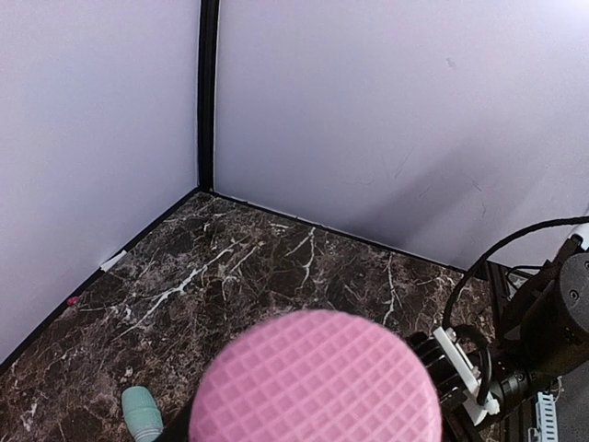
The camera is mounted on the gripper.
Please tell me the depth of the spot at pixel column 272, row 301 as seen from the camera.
50.5 cm
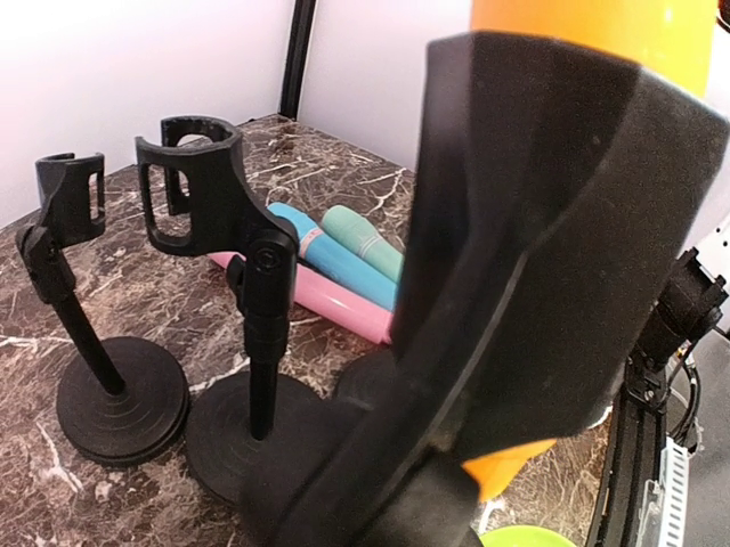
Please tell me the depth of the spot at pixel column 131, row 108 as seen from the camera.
48.1 cm
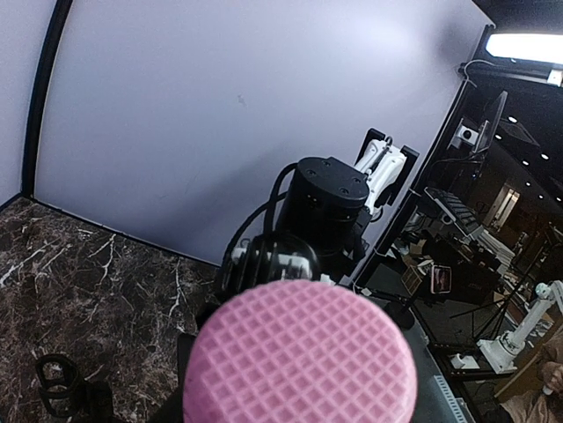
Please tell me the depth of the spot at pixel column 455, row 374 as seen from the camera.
64.9 cm
